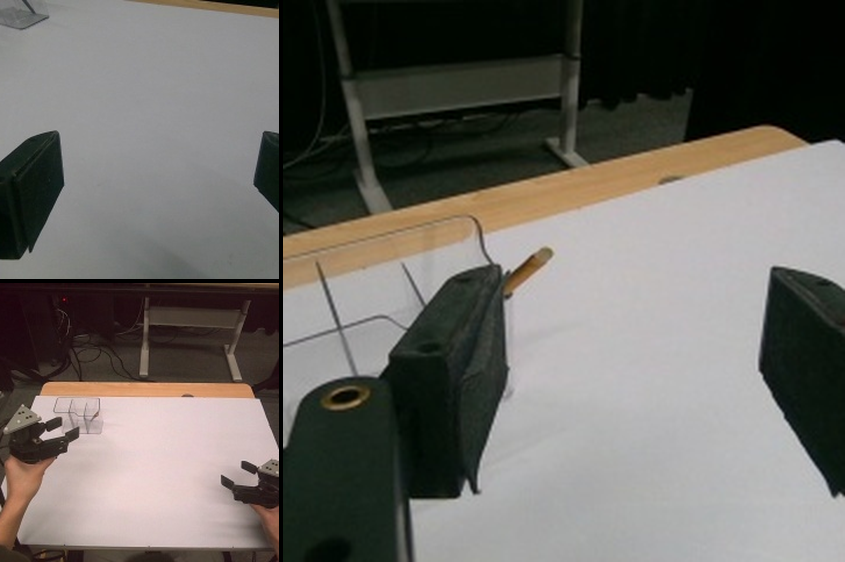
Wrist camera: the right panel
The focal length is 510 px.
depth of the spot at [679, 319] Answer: 387 millimeters
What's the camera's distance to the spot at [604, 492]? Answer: 280 millimeters
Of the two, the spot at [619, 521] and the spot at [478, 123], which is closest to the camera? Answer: the spot at [619, 521]
